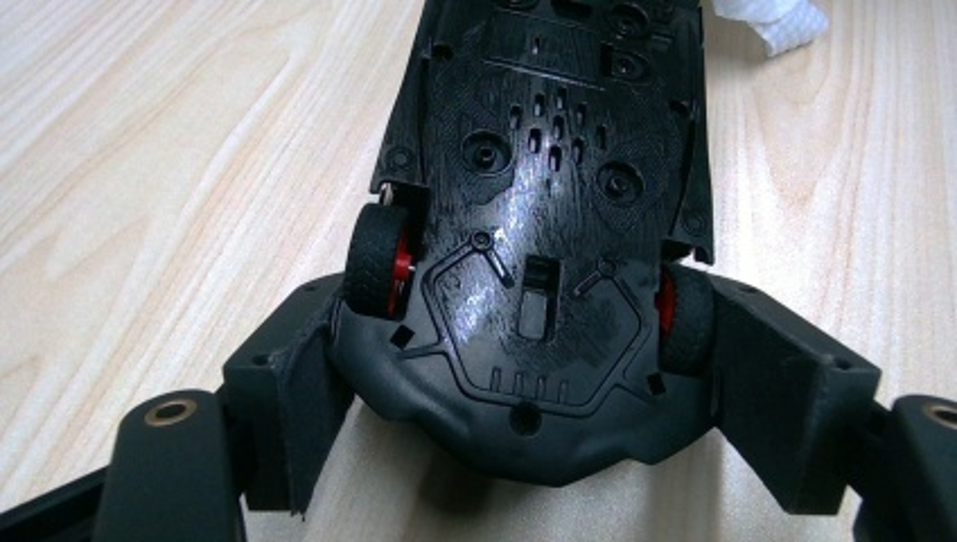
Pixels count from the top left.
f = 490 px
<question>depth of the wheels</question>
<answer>7.9 centimetres</answer>
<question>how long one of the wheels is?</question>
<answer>1.8 centimetres</answer>
